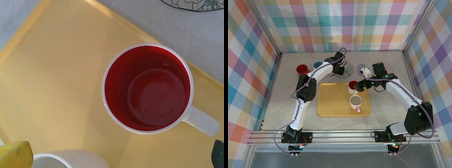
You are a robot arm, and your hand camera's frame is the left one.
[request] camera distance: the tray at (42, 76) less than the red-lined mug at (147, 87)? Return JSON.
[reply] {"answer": false}
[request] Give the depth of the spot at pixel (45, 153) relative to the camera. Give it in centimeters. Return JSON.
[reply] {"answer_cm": 16.4}
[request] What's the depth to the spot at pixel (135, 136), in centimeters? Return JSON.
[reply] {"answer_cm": 23.9}
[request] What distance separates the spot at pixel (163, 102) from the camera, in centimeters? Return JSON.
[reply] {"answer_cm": 22.9}
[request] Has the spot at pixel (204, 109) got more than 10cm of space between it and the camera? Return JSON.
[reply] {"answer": true}
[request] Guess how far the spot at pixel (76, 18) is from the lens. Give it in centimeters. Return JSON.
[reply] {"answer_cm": 31.2}
